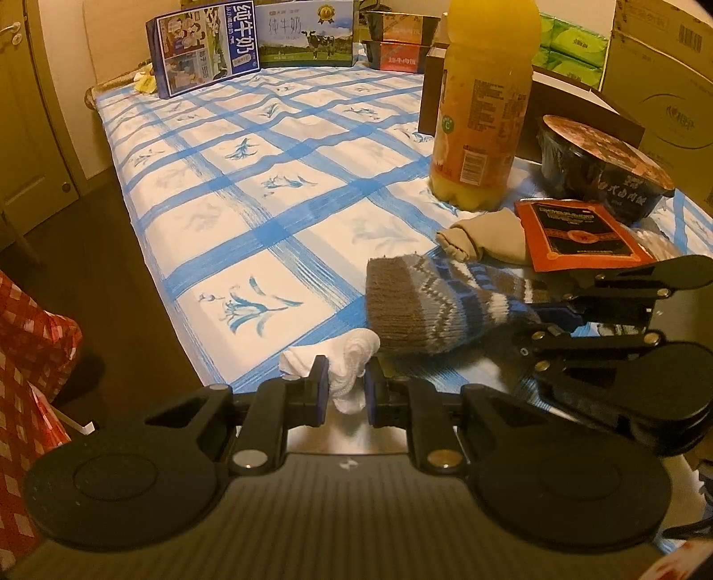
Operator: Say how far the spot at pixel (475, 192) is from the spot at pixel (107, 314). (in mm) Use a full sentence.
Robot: The Euclidean distance from the spot at pixel (475, 192) to the spot at pixel (107, 314) measures 991 mm.
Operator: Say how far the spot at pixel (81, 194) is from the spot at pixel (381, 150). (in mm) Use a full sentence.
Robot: The Euclidean distance from the spot at pixel (81, 194) to the spot at pixel (381, 150) measures 1606 mm.
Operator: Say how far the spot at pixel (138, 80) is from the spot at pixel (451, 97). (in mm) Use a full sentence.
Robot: The Euclidean distance from the spot at pixel (138, 80) to the spot at pixel (451, 97) measures 1222 mm.
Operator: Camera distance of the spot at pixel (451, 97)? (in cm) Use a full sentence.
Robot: The spot at pixel (451, 97) has a depth from the camera of 25.6 cm.
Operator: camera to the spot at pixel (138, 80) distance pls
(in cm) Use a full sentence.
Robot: Along the camera's viewing axis, the spot at pixel (138, 80) is 88.1 cm out.
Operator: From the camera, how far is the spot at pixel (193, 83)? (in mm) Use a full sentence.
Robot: In this image, the depth of the spot at pixel (193, 83) is roughly 651 mm.
